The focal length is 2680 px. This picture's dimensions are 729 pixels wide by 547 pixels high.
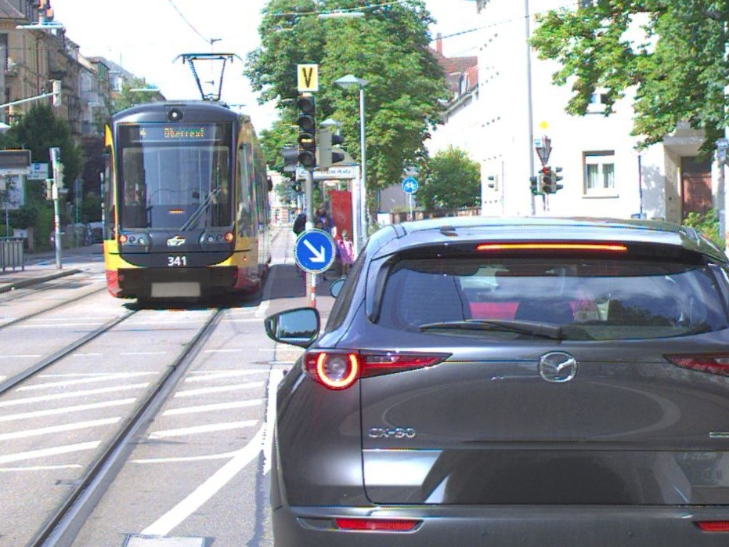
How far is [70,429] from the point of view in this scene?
19322 mm

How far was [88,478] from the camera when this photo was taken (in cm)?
1569

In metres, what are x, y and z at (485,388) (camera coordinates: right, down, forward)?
(0.36, 0.34, 8.08)

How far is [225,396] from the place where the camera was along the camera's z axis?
74.3 ft

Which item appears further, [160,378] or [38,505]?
[160,378]

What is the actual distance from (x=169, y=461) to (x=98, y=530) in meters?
3.43

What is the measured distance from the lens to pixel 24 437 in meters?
18.6

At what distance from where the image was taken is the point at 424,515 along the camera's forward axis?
807 cm

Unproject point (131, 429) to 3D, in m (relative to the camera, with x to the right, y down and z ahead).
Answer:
(-1.66, 1.10, 19.26)

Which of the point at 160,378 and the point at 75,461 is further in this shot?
the point at 160,378

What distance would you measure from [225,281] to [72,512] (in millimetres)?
30303

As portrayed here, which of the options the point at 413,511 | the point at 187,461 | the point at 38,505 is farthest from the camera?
the point at 187,461

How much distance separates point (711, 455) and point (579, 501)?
1.38 feet

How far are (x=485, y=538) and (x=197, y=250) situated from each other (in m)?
36.9

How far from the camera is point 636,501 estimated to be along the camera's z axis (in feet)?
26.8

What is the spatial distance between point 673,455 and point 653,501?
0.15m

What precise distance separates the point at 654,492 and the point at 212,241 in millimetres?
36283

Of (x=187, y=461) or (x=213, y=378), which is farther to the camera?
(x=213, y=378)

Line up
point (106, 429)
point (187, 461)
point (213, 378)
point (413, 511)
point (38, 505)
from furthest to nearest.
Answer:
1. point (213, 378)
2. point (106, 429)
3. point (187, 461)
4. point (38, 505)
5. point (413, 511)

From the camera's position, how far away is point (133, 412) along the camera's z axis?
20.9 m

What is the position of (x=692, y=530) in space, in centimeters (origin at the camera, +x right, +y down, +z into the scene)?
(99, 77, 803)

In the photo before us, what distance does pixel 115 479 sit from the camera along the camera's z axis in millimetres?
15836

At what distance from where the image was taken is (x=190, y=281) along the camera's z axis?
144ft
